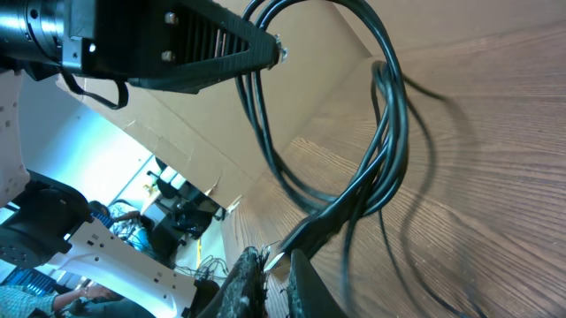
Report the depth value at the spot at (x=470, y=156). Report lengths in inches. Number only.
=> 17.3
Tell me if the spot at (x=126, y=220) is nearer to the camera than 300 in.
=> yes
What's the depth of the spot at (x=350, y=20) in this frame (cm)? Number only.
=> 93.9
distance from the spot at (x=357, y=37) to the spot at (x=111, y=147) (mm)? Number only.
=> 3445
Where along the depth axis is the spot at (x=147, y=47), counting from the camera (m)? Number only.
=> 0.164
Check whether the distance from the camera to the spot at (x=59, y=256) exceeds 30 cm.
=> yes
